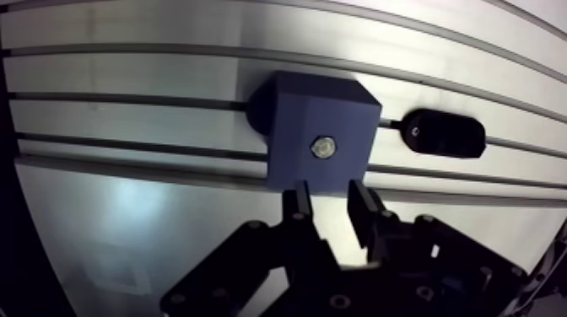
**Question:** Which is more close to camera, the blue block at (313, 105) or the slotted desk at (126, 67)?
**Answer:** The blue block

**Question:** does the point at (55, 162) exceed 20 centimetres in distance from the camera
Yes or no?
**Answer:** Yes

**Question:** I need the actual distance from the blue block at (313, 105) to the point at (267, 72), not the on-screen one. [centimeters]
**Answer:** Approximately 7.6 centimetres

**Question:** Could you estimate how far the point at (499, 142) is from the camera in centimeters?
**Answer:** Approximately 31.3 centimetres

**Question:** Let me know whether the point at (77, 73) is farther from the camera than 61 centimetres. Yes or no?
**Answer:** No

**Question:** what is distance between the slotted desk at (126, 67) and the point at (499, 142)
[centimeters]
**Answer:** Approximately 41.0 centimetres

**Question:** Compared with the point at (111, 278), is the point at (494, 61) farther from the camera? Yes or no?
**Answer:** No

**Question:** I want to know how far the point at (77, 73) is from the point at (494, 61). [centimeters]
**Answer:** Approximately 41.9 centimetres

